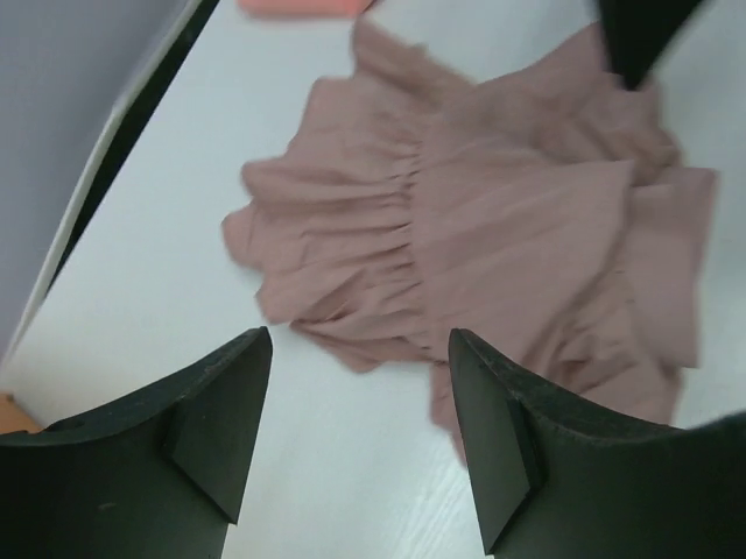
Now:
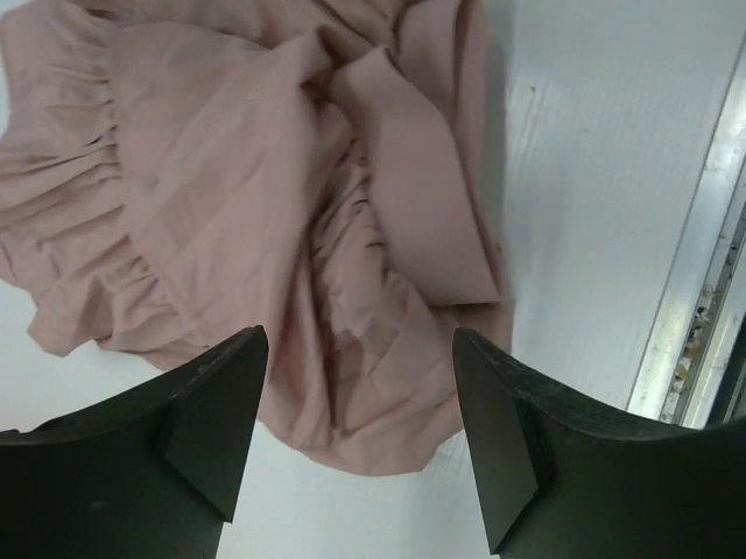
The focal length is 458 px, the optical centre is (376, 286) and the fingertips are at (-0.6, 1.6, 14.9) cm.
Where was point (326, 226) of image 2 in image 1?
[600, 279]
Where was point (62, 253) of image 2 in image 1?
[316, 246]
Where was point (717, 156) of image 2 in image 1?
out of view
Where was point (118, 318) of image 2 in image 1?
[371, 303]
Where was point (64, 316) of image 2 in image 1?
[310, 291]
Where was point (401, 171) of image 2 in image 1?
[648, 262]
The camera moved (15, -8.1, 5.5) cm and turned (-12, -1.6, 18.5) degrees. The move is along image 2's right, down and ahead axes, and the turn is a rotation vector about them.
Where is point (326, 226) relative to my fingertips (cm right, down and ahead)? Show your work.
Match in image 1: (600, 279)
Lens distortion: small
Corrected for the turn = (600, 279) rotated by (12, 1.6, -18.5) degrees = (595, 104)
Parallax in x = 595 - 326 = 269 px
Pixels from centre = 595 - 376 = 219 px
Depth = (focal length · move right - pixels from centre · move ahead) / parallax = (458 · 15 - 219 · 5.5) / 269 = (6870 - 1204.5) / 269 = 5665.5 / 269 = 21.1 cm
Right of the camera = (x - centre x) · depth / focal length = (326 - 376) · 21.1 / 458 = -2.3 cm
Down from the camera = (y - centre y) · depth / focal length = (226 - 286) · 21.1 / 458 = -2.8 cm
From the fingertips = (right, down, depth) - fingertips = (-2.3, -2.8, 21.1) - (-0.6, 1.6, 14.9) = (-1.7, -4.4, 6.2) cm
If I closed now, would that point be between the fingertips? no
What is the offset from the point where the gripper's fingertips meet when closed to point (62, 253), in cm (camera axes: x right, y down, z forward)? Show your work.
Match in image 1: (316, 246)
Lens distortion: small
Corrected for the turn = (316, 246) rotated by (12, 1.6, -18.5) degrees = (301, 168)
Parallax in x = 301 - 62 = 239 px
Pixels from centre = 301 - 376 = -75 px
Depth = (focal length · move right - pixels from centre · move ahead) / parallax = (458 · 15 - (-75) · 5.5) / 239 = (6870 - (-412.5)) / 239 = 7282.5 / 239 = 30.5 cm
Right of the camera ≈ -21.2 cm
Down from the camera ≈ -2.2 cm
From the fingertips = (right, down, depth) - fingertips = (-21.2, -2.2, 30.5) - (-0.6, 1.6, 14.9) = (-20.6, -3.8, 15.6) cm
If I closed now, would that point be between the fingertips? no
